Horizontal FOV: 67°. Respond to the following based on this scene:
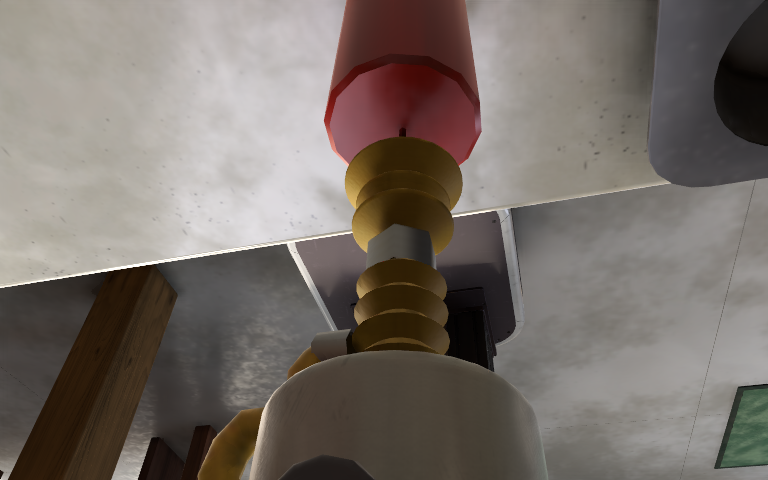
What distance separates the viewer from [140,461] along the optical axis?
2.669m

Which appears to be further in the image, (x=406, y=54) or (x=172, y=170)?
(x=172, y=170)

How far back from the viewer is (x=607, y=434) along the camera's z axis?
91.67 inches

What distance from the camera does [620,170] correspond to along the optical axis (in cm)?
26.5

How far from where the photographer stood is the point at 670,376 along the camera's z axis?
2014 millimetres

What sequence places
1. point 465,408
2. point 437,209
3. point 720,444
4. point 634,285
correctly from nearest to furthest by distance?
1. point 465,408
2. point 437,209
3. point 634,285
4. point 720,444

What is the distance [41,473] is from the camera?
1.271 metres

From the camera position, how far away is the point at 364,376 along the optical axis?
70mm

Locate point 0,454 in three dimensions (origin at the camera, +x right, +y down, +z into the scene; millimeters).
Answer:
(-1748, 978, 2669)

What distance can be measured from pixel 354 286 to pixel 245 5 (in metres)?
1.140

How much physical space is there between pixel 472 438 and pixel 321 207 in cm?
22.9

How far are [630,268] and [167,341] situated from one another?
1.479 meters

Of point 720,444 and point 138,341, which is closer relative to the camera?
point 138,341

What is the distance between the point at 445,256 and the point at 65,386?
98.2cm

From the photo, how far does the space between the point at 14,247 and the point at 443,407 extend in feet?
1.063

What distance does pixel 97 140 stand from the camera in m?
0.263

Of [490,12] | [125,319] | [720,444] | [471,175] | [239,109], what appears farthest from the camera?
[720,444]

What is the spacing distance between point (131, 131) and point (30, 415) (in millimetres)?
2622

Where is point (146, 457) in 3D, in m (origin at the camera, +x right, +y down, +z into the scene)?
(-0.983, 0.900, 2.424)

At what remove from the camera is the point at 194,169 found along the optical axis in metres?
0.273

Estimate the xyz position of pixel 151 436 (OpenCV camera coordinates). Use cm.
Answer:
(-98.6, 83.4, 248.4)

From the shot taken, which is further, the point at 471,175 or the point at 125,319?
the point at 125,319

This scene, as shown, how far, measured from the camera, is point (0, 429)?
2.487m
